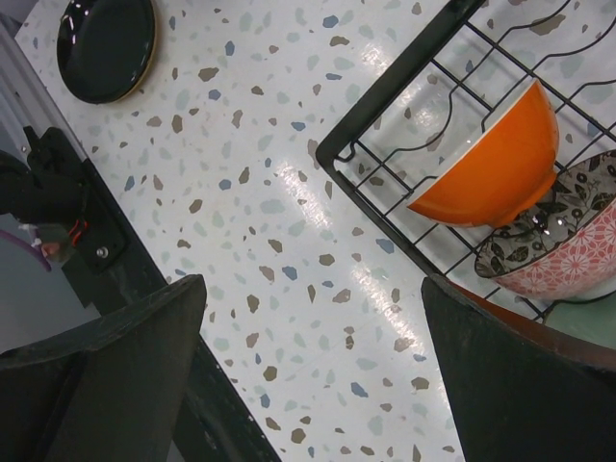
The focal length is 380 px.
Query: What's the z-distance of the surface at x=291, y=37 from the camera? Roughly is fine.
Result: Roughly 0.38 metres
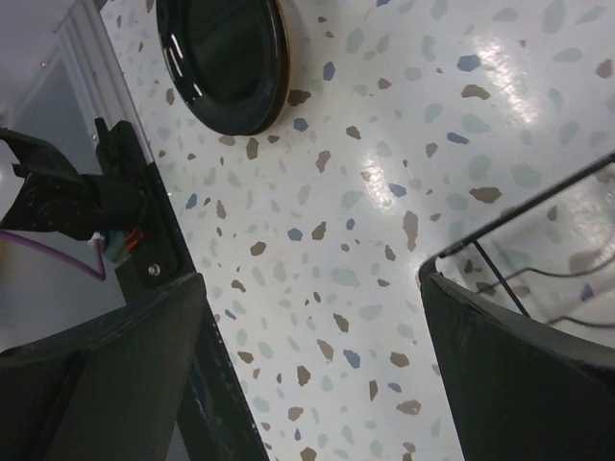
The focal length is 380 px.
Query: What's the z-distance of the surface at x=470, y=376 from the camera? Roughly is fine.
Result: Roughly 0.10 metres
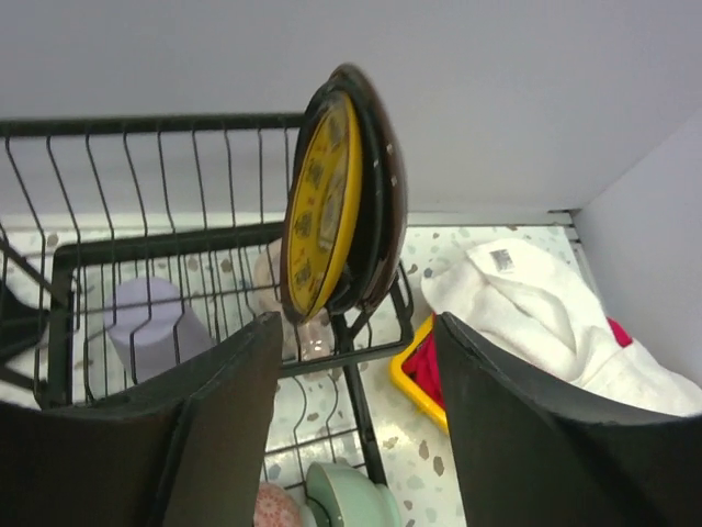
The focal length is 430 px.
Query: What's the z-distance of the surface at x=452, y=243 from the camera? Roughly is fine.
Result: Roughly 0.64 metres
